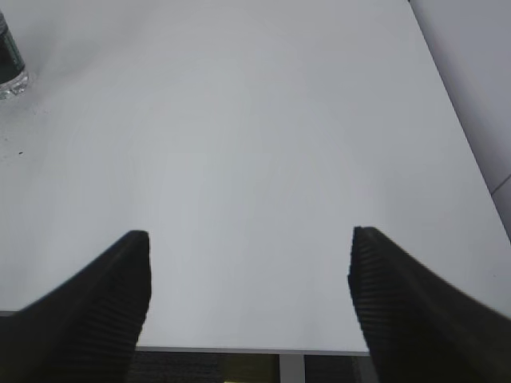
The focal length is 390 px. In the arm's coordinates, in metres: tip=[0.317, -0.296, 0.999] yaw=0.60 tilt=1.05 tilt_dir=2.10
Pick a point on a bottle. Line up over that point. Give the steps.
Bottle: at (13, 73)
Going straight down, the gripper lands at: (211, 381)
Gap right in the picture ~ -0.237 m
Gap up in the picture ~ 0.310 m
Picture right, in the arm's axes = (cos(yaw), sin(yaw)) = (cos(0.60), sin(0.60)) = (0.825, 0.565)
Picture up, in the arm's axes = (-sin(yaw), cos(yaw)) = (-0.565, 0.825)
Move = gap right * picture right + gap up * picture up = -0.237 * (0.825, 0.565) + 0.310 * (-0.565, 0.825) = (-0.371, 0.122) m
Goal = tip + move = (0.317, -0.296) + (-0.371, 0.122) = (-0.054, -0.174) m
Distance to move = sqrt((-0.371)**2 + 0.122**2) = 0.391 m
Lined up before moving (within 0.02 m)? 0.391 >= 0.02, so no
